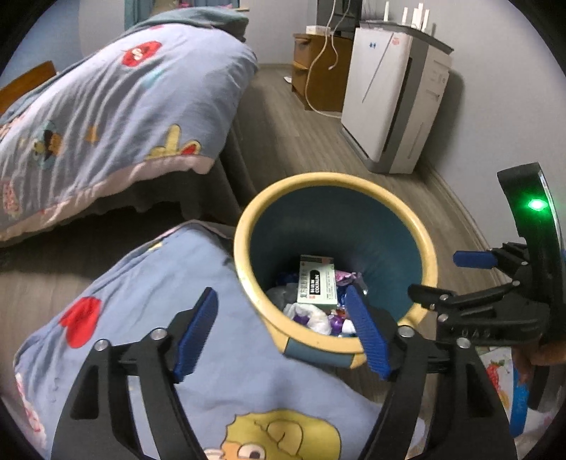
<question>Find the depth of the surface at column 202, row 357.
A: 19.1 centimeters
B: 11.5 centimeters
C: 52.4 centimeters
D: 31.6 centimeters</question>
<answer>A</answer>
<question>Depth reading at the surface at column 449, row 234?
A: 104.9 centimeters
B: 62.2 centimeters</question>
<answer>B</answer>
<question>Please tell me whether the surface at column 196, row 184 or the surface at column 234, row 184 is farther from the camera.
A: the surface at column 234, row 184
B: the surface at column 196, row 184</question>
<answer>A</answer>
